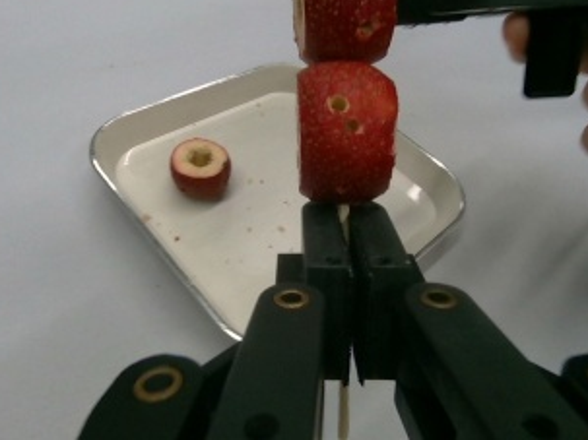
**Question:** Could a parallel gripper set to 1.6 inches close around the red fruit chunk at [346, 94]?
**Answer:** yes

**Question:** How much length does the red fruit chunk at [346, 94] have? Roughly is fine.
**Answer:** 1 inch

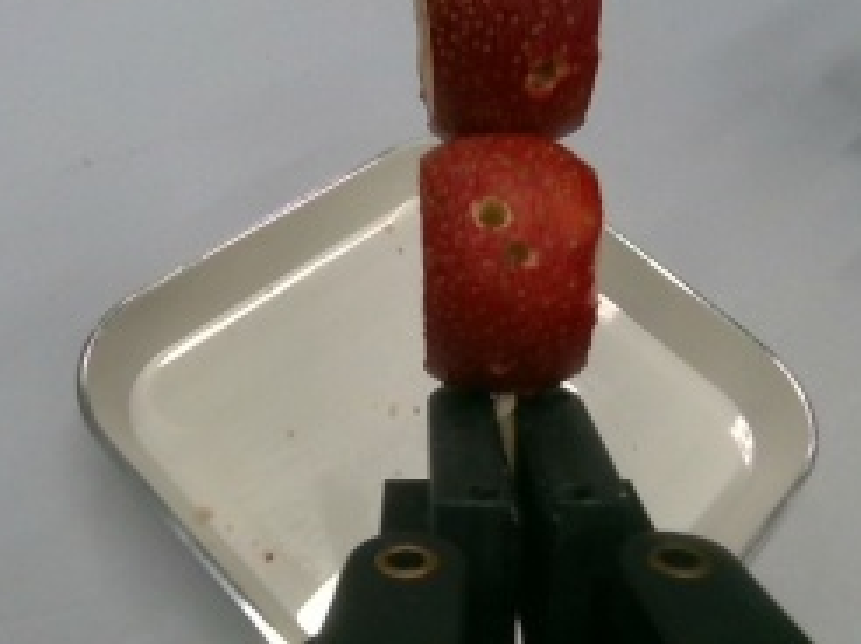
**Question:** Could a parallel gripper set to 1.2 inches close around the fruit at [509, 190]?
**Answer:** yes

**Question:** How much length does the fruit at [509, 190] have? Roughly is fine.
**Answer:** 1 inch

